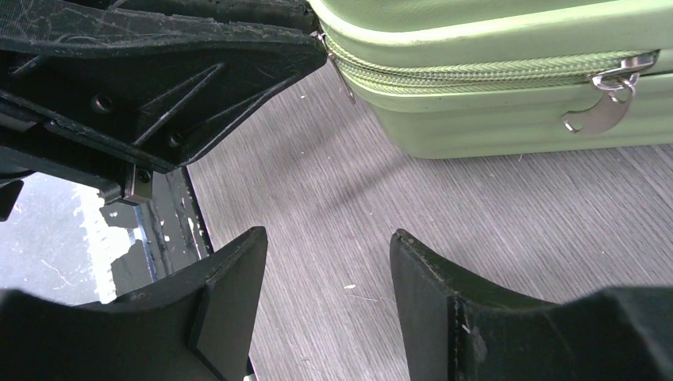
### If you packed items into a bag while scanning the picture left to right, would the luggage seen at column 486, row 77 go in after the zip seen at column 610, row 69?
no

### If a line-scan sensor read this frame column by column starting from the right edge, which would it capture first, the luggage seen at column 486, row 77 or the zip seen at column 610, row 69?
the zip

